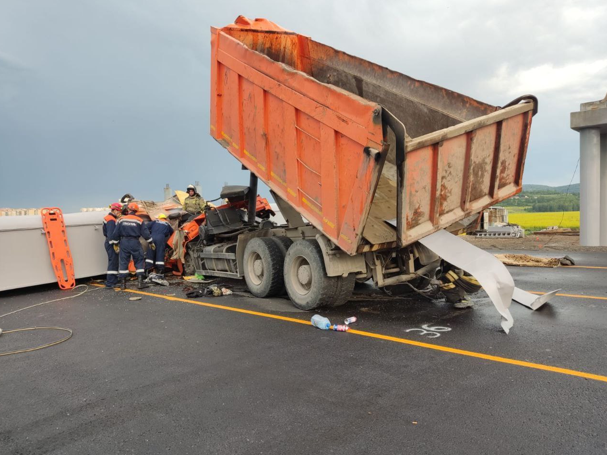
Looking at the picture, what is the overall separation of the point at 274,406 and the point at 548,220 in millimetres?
30122

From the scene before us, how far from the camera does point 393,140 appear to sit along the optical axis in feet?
15.8

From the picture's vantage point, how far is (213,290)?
7.20 meters

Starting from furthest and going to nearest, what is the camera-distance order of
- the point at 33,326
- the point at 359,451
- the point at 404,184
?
the point at 33,326, the point at 404,184, the point at 359,451

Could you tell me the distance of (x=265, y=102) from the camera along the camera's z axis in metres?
5.90

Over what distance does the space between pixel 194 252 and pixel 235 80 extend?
3564 millimetres

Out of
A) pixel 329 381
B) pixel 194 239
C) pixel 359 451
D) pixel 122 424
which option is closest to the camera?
pixel 359 451

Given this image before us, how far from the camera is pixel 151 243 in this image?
880 cm

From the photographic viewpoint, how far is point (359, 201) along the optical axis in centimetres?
450

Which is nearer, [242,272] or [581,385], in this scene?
[581,385]

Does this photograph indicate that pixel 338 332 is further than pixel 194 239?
No

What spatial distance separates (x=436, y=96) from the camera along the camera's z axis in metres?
5.99

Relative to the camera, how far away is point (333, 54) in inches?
281

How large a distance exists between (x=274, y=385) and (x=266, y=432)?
71 cm

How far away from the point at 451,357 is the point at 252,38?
575cm

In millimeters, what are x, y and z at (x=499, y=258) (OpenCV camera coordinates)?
(4468, 698, 9810)

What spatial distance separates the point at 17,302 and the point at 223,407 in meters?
6.33

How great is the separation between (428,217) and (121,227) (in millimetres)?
6043

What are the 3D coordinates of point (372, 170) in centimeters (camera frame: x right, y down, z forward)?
(68, -57, 426)

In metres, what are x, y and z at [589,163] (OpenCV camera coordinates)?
(8.02, -1.80, 12.07)

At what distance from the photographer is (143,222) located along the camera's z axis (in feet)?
28.8

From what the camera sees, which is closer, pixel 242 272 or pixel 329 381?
pixel 329 381

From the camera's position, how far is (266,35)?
717 cm
